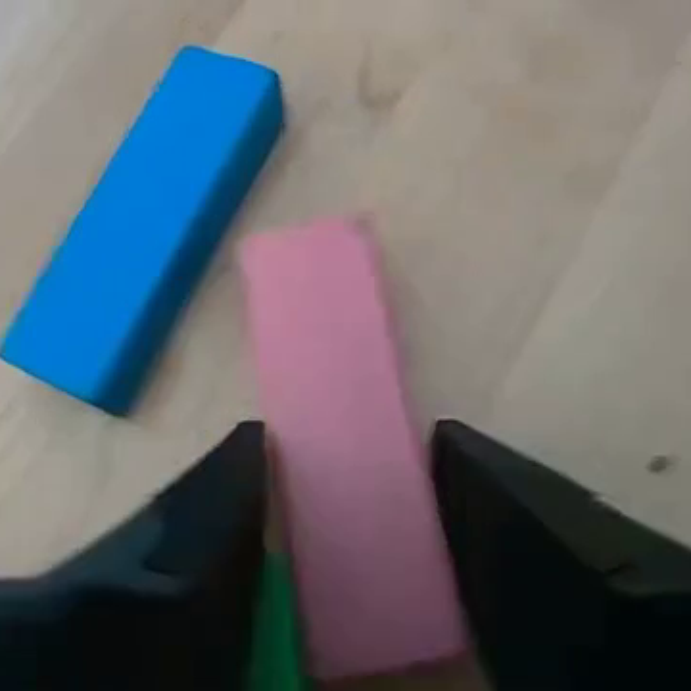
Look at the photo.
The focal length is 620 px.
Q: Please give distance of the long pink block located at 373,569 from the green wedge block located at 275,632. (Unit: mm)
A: roughly 16 mm
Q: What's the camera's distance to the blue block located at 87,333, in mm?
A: roughly 96 mm
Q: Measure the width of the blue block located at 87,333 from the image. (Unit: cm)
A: roughly 2.2 cm
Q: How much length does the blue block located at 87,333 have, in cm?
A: roughly 6.3 cm
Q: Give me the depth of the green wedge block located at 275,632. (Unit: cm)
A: roughly 8.5 cm
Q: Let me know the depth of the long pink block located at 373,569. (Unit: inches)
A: roughly 3.4 in
